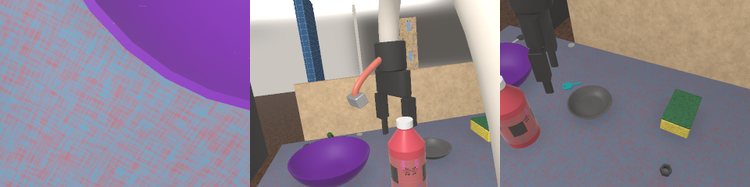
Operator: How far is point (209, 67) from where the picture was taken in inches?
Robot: About 5.5 in.
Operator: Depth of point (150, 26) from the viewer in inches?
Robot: About 5.4 in.
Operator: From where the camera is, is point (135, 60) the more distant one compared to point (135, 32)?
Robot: Yes.
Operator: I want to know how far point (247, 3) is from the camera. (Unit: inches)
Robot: About 6.5 in.
